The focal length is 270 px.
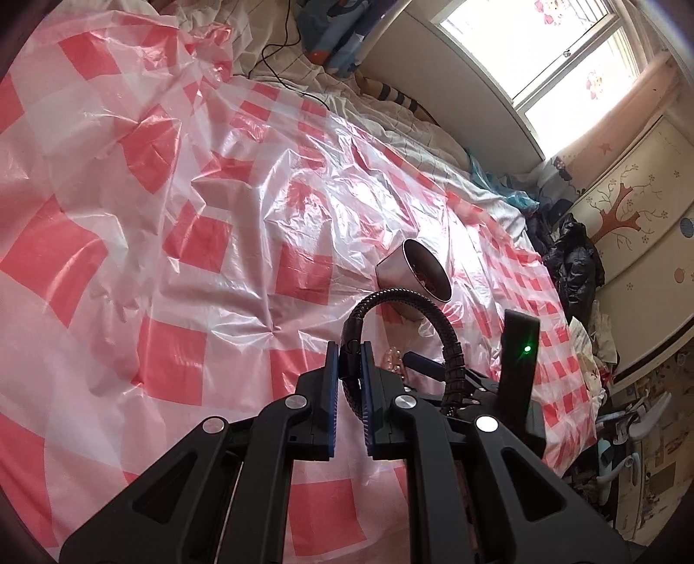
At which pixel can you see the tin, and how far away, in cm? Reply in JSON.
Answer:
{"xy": [407, 269], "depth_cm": 30.3}

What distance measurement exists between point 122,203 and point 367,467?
0.27m

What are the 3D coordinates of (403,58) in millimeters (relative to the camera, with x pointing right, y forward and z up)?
(225, 744, 863)

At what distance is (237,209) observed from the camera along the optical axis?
24.0 centimetres

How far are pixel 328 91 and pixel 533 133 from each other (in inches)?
46.51

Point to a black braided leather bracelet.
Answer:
(430, 307)

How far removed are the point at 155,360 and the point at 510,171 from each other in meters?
1.65

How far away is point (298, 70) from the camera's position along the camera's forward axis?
539 millimetres

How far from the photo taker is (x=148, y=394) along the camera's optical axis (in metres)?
0.12

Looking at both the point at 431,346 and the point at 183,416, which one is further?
the point at 431,346

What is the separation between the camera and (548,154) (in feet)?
3.44

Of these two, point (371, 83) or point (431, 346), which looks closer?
point (431, 346)

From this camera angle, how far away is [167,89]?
143 mm

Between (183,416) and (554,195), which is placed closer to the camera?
(183,416)

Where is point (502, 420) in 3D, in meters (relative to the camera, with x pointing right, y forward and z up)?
(0.113, 0.148, -0.099)

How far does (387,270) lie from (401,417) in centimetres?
26.3

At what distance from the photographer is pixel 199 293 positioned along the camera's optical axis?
7.33 inches

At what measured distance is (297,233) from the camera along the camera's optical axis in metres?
0.27

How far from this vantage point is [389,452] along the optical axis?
65mm
